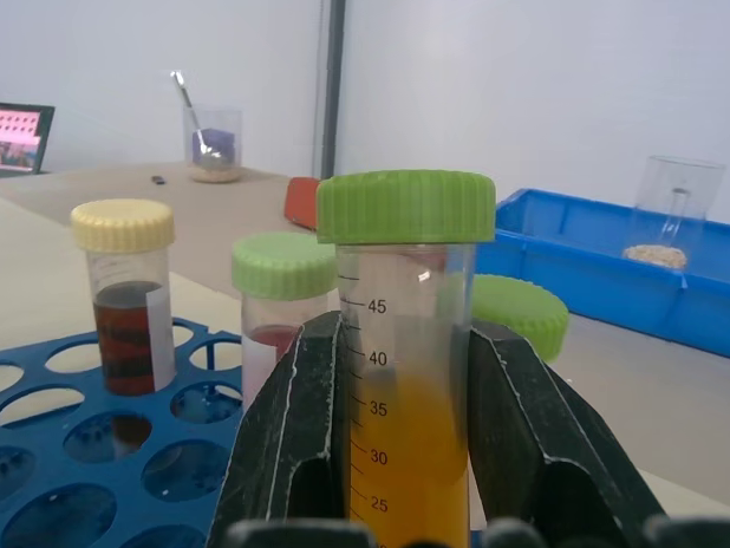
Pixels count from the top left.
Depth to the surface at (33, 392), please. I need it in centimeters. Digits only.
18.0
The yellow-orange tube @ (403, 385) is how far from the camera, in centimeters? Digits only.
8.2
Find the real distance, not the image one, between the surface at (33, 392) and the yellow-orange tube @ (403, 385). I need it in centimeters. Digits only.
17.1
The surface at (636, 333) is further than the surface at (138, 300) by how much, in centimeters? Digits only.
19.2
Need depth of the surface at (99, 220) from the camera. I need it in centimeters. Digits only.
16.3
